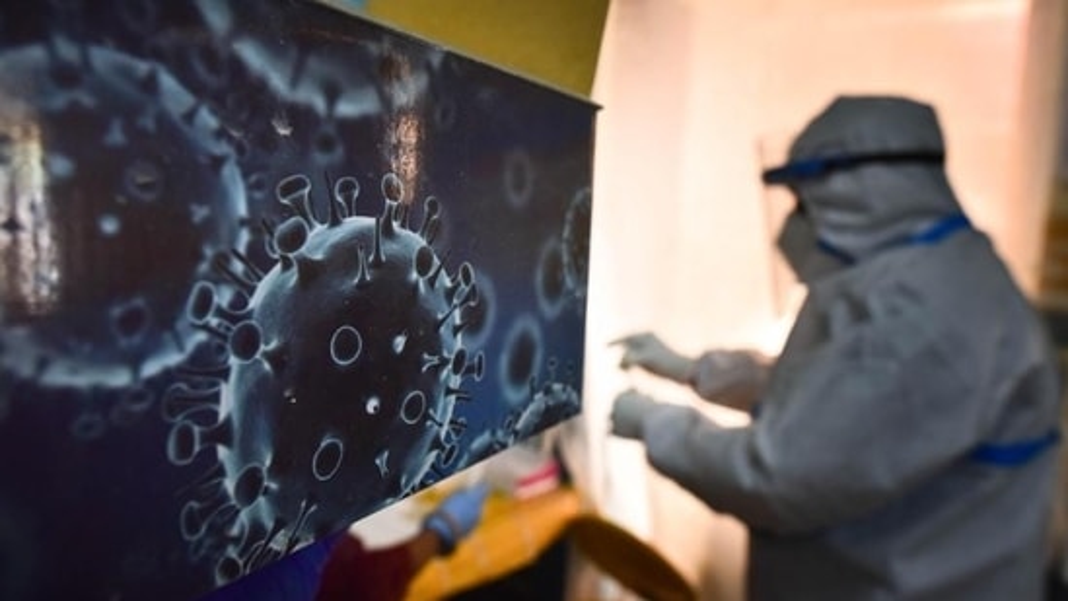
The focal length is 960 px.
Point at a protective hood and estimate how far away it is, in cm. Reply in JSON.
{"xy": [870, 179], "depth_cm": 165.2}
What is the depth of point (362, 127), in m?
1.144
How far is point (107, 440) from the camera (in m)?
0.960
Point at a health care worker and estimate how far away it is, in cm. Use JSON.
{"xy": [876, 386], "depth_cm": 151.9}
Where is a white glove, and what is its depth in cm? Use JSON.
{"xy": [652, 356], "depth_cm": 201.1}
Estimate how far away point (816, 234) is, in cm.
174.7
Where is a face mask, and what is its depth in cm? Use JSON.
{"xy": [804, 249], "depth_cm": 179.5}
